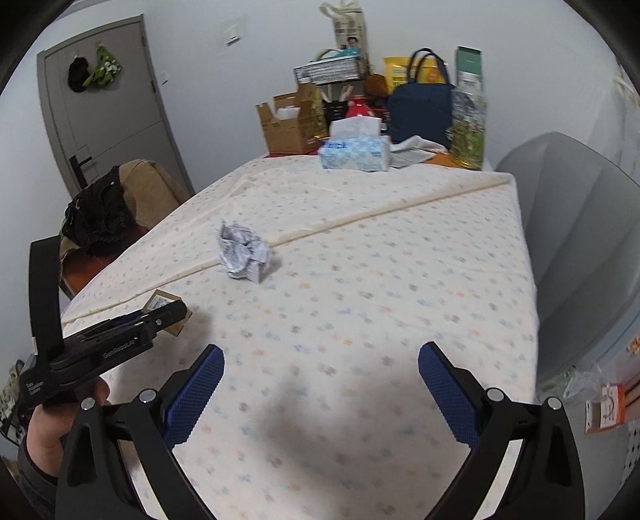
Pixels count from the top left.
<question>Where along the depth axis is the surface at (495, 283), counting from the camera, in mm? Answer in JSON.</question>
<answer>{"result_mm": 222}</answer>
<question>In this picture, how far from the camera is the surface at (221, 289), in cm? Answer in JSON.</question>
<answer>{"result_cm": 28}</answer>
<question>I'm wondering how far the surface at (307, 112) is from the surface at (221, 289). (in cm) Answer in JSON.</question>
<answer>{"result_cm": 54}</answer>
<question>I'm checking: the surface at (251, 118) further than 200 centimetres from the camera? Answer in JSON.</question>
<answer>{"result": false}</answer>
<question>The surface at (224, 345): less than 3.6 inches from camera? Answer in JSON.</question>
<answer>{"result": false}</answer>
